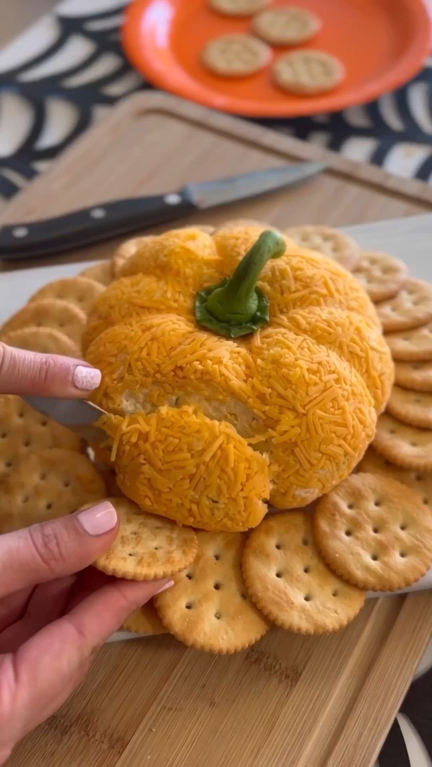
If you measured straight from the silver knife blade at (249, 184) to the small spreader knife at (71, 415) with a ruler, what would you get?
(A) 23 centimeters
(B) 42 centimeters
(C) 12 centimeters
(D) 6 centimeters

(A)

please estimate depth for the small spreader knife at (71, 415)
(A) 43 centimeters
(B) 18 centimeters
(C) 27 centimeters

(A)

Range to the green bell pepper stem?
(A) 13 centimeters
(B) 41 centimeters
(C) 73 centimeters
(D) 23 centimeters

(B)

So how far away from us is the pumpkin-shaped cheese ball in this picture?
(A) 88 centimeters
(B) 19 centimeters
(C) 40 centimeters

(C)

